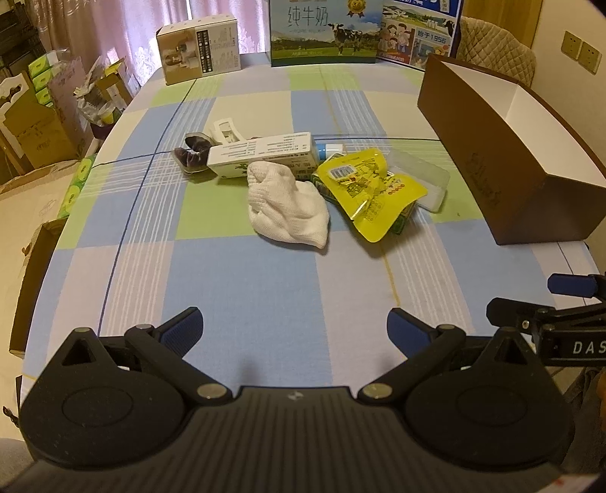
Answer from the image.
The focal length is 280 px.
Hey, how wide's the white cloth at (288, 205)? Answer in cm.
8.2 centimeters
Which is nearer to us in this shot, the long white carton at (261, 152) or the white cloth at (288, 205)?
the white cloth
